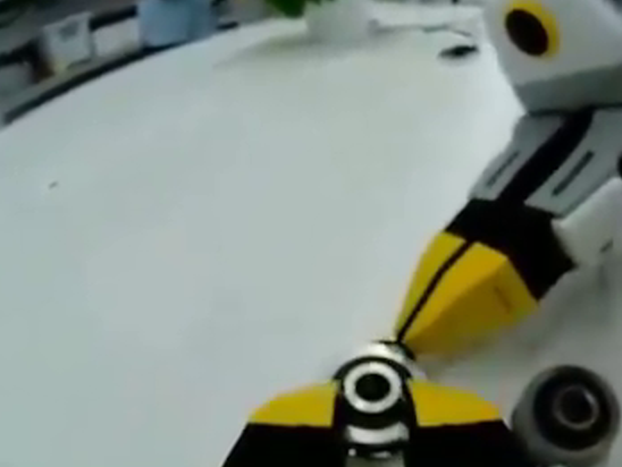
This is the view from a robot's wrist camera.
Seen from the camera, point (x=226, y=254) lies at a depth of 22.3 cm.
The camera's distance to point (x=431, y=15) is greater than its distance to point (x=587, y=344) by 94.4 cm.
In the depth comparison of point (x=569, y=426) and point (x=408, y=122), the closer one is point (x=569, y=426).
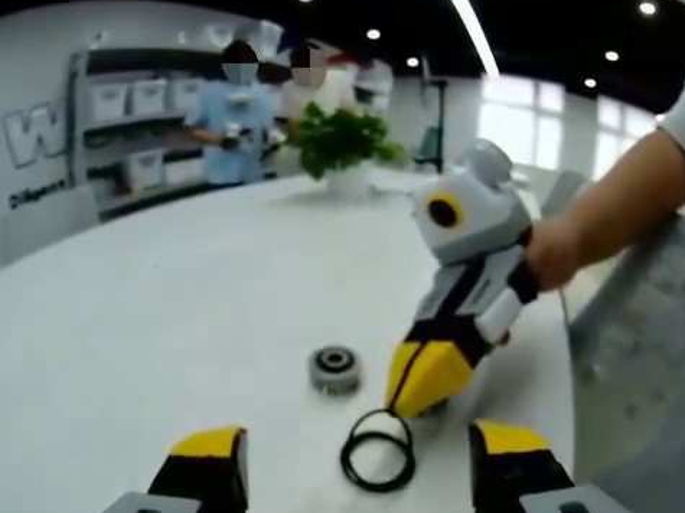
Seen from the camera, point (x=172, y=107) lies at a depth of 178.8 cm.
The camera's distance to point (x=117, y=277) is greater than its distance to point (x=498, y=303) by 25.1 cm.
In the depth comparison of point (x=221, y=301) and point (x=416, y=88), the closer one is point (x=221, y=301).
